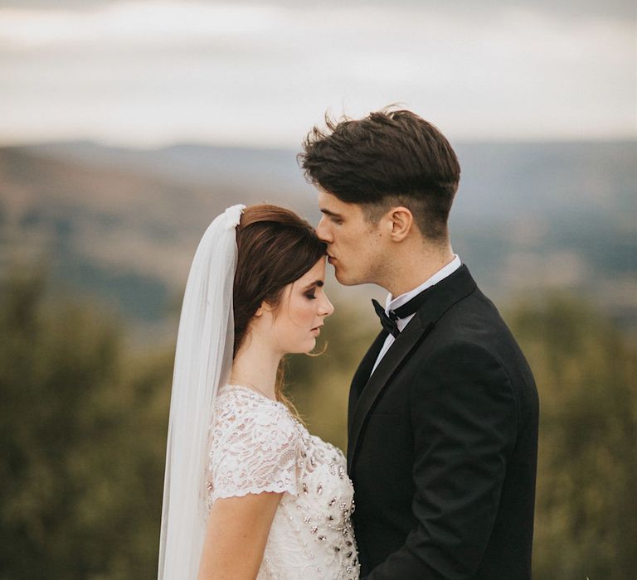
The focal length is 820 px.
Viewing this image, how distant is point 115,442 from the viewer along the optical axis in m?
10.5

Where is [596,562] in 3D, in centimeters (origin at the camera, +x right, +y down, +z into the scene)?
(319, 312, 934)

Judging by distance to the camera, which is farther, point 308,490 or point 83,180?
point 83,180

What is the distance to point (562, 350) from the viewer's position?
11.0m

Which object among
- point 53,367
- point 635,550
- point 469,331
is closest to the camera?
point 469,331

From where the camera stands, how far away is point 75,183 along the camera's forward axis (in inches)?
424

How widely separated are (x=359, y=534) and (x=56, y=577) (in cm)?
850

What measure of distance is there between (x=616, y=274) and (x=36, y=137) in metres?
7.64

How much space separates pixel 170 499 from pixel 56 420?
28.1 ft

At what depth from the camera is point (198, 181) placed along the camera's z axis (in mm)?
10750

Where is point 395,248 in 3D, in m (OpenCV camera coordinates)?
(0.22, -0.12, 2.39)

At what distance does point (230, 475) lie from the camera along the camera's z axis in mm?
2205

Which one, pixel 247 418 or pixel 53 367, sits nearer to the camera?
pixel 247 418

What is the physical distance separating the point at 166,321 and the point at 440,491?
877 centimetres

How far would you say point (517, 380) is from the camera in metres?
2.17

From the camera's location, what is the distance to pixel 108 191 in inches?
426

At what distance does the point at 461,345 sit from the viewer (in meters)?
2.12

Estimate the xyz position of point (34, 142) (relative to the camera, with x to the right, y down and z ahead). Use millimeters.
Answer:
(-3639, -1886, 10453)

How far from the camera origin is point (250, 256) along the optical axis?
2482mm

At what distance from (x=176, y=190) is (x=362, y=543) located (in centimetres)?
874

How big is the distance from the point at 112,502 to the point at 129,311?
7.75ft

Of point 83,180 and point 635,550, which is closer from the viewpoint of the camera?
point 635,550

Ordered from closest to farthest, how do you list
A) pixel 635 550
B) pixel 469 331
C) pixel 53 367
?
pixel 469 331
pixel 635 550
pixel 53 367
